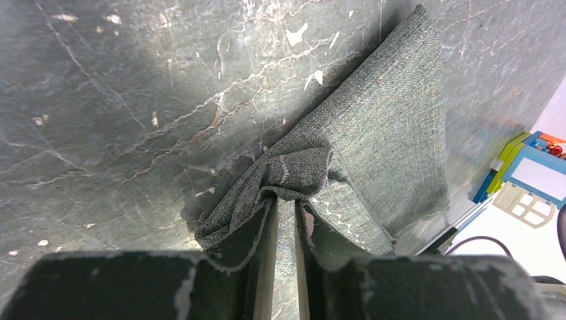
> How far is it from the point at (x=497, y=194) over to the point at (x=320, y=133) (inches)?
~20.6 inches
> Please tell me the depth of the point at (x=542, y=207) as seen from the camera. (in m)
The depth is 0.457 meters.
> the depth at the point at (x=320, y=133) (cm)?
Looks like 14.7 centimeters.
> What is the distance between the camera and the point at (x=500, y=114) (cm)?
Approximately 36.0 centimeters.
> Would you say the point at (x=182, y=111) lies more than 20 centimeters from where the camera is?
no
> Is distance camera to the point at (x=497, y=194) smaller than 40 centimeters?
no
